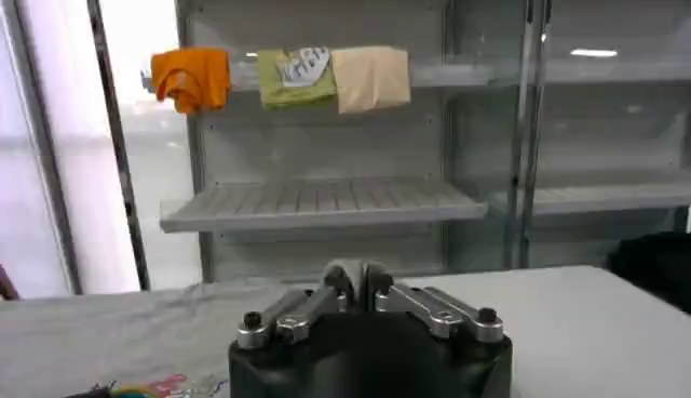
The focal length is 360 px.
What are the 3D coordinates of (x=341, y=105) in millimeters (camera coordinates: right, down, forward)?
(-20, -251, 899)

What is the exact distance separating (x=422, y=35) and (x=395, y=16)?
0.377ft

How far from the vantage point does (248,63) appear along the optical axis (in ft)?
3.118

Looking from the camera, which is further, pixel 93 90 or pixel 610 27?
pixel 93 90

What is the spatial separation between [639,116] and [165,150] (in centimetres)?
179.1

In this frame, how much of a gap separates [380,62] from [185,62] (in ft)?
1.576

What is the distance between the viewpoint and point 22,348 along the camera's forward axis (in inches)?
13.41

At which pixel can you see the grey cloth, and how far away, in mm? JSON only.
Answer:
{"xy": [119, 336], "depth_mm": 355}

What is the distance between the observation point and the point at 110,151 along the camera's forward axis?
1.486 metres

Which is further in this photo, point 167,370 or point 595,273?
point 595,273

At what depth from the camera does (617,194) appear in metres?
1.098

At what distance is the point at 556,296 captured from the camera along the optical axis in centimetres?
40.7

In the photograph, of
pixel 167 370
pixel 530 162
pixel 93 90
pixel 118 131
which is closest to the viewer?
pixel 167 370

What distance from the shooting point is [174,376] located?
29.9 cm

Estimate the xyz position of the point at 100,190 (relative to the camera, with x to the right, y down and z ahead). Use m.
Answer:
(-1.070, -0.064, 1.524)

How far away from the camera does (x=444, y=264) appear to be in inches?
55.20

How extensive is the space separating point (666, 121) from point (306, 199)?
1.422 metres

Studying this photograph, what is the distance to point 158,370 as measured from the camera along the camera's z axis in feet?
1.007
